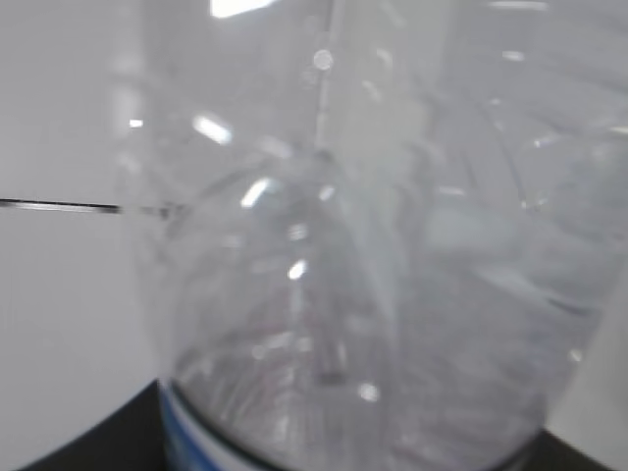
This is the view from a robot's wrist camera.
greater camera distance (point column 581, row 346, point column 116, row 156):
point column 116, row 156
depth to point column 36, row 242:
42 centimetres
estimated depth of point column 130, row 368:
43 centimetres
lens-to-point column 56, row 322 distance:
42 centimetres
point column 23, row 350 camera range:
41 centimetres
